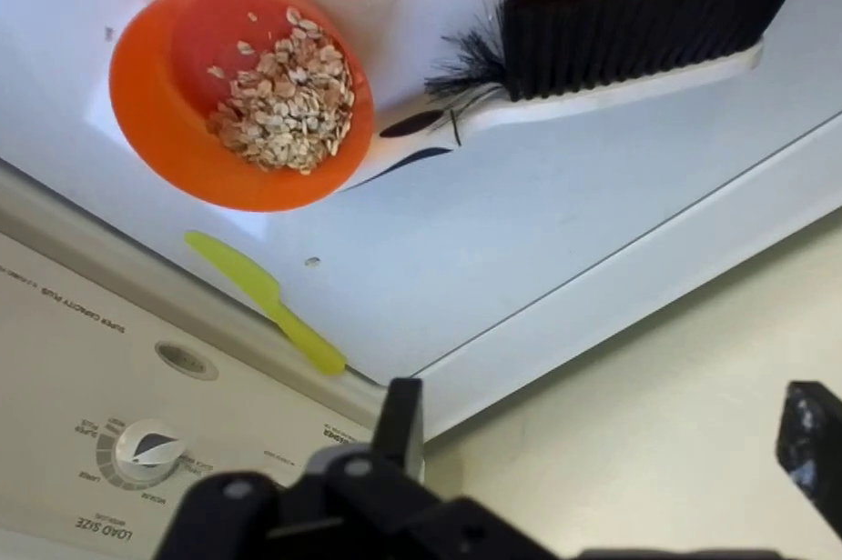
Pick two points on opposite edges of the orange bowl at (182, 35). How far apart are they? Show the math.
Real size ≈ 12.1 cm
Edges: (112, 105), (372, 105)
Size in the image = 372 − 112 = 260 px
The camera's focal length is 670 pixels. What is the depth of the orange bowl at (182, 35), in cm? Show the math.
Distance from the camera = focal length × real size / size in the image = 670 × 12.1 / 260 = 31.2 cm
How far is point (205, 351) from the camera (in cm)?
47.1
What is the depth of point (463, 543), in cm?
8.9
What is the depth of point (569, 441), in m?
0.648
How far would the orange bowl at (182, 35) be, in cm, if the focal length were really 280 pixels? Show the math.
Distance from the camera = focal length × real size / size in the image = 280 × 12.1 / 260 = 13.0 cm
